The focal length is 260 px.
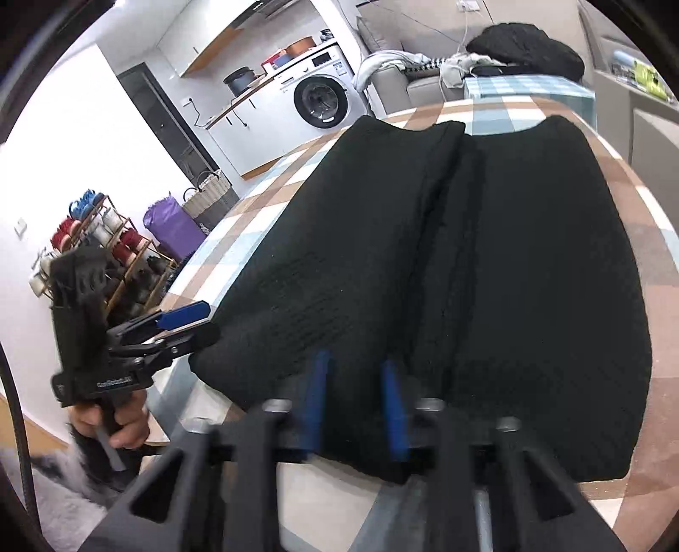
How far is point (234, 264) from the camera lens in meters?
0.365

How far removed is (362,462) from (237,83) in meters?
3.265

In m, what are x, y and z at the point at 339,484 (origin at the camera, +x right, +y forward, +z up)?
(-0.006, 0.119, -0.110)

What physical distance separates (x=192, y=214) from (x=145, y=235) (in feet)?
1.475

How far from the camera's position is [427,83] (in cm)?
134.8

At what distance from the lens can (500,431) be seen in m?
0.061

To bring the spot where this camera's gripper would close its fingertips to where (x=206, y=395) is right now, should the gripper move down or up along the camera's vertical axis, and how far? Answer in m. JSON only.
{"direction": "down", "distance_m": 0.067}

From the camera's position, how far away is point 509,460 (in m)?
0.047

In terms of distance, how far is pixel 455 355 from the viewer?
0.424ft

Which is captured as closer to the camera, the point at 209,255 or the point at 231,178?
the point at 209,255

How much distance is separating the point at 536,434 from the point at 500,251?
120 millimetres

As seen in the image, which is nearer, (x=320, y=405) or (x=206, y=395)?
(x=320, y=405)

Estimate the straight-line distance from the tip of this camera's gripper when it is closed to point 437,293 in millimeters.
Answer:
70

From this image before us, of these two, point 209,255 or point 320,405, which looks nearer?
point 320,405

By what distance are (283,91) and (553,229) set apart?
2720 millimetres

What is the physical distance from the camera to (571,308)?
111mm

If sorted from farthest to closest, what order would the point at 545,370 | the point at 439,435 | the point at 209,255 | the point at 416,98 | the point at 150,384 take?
the point at 416,98
the point at 209,255
the point at 150,384
the point at 545,370
the point at 439,435

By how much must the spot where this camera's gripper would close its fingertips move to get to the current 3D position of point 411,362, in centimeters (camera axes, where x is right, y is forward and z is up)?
(3.3, 0.8, -0.2)

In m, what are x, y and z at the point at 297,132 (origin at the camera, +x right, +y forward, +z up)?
(-0.555, 2.334, 1.705)

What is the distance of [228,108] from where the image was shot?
7.253ft

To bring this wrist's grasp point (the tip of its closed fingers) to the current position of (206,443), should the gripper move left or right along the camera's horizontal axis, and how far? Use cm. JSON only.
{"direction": "left", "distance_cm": 4.2}

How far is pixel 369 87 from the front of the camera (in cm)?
157.8

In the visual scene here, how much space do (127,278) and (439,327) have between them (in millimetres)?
1931

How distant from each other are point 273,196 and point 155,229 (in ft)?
5.159

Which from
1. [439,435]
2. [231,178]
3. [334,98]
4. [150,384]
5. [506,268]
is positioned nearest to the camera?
[439,435]

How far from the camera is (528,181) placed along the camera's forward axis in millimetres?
174

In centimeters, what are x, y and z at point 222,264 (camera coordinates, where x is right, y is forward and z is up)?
(-21.0, 39.1, 4.7)
